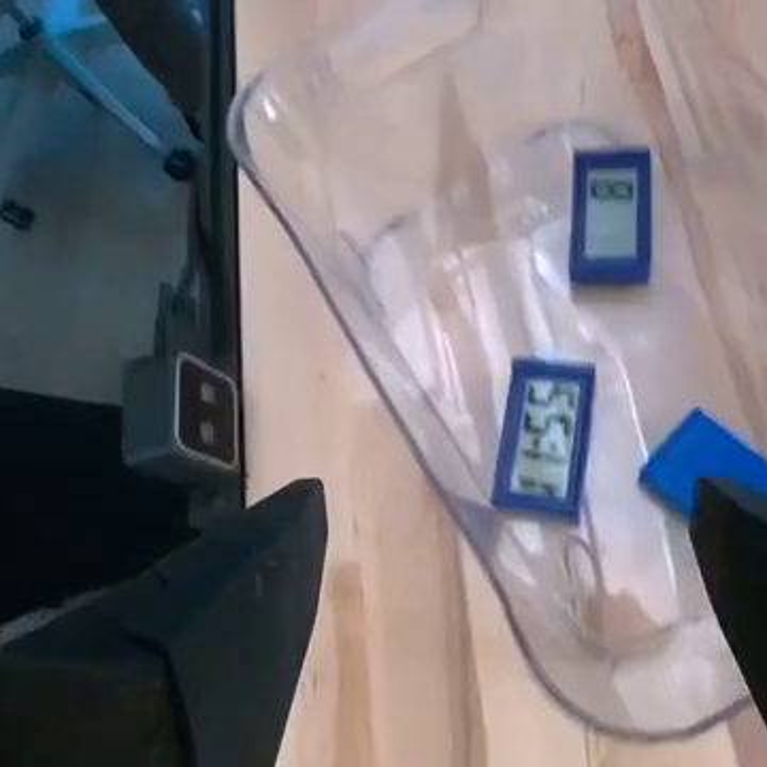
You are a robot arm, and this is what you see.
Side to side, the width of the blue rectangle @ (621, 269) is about 3.4 cm.
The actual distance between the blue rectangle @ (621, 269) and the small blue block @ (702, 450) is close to 8.6 cm.
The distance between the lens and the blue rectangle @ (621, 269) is 29.8 cm.
